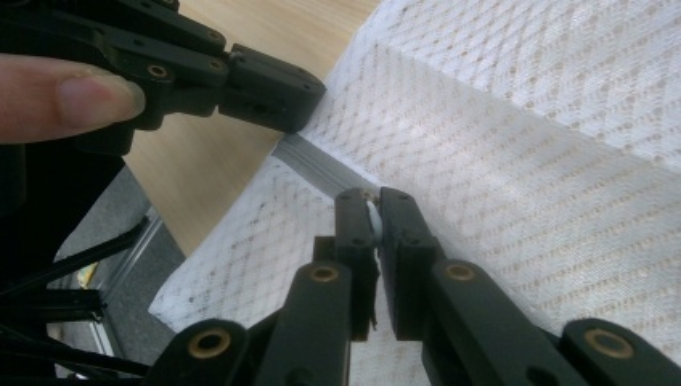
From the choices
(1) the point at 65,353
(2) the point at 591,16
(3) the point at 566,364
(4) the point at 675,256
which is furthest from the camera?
(1) the point at 65,353

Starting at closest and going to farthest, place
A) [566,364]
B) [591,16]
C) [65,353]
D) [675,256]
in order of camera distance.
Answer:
[566,364] → [675,256] → [591,16] → [65,353]

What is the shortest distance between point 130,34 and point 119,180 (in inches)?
59.52

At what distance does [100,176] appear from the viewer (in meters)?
1.200

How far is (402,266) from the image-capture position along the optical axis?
0.074 meters

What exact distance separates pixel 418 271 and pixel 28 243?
1481mm

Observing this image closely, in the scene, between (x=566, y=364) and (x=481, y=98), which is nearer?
(x=566, y=364)

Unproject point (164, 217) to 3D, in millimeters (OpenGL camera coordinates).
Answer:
(-99, -14, -197)

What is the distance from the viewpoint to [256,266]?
0.486 feet

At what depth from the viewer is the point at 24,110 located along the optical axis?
0.282 feet

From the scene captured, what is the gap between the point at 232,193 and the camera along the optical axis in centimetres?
17.6

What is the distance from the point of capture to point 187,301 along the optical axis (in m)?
0.152

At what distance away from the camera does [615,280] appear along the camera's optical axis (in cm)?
9.7

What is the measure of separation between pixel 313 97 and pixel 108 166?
132.0 centimetres

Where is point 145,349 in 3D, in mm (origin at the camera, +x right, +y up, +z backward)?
(-610, -492, -1087)

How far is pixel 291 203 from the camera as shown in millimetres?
150

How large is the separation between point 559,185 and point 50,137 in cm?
14.9

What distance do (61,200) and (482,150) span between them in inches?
55.58

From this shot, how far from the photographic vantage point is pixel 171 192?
20.0 centimetres

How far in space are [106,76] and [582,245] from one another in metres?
0.144

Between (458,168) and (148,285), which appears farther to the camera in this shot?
(148,285)

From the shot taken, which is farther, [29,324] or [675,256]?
[29,324]

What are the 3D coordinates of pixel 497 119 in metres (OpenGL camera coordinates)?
(0.055, 0.026, -0.122)
